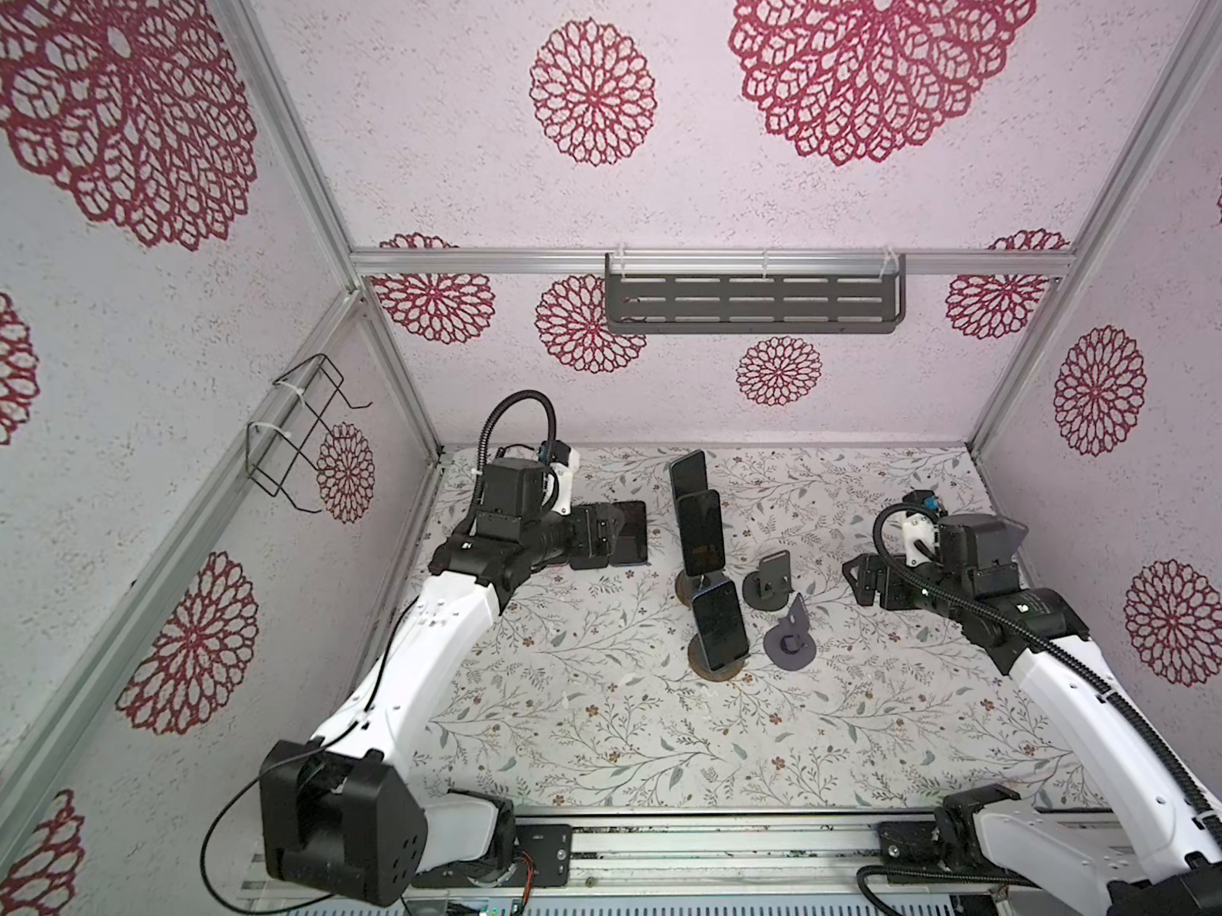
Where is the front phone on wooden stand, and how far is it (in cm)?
(718, 616), 82.6 cm
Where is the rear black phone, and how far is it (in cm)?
(689, 473), 100.5 cm
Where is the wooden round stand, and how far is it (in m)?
(731, 668), 0.914 m
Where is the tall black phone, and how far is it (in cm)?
(703, 534), 95.0 cm
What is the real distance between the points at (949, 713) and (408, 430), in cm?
112.8
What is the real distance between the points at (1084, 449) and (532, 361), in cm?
99.8
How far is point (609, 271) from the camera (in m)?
0.924
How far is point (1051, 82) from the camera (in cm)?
77.7
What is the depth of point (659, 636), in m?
0.961
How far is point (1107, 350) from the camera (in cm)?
91.6
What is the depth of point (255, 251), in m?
0.765
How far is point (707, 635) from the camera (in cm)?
84.1
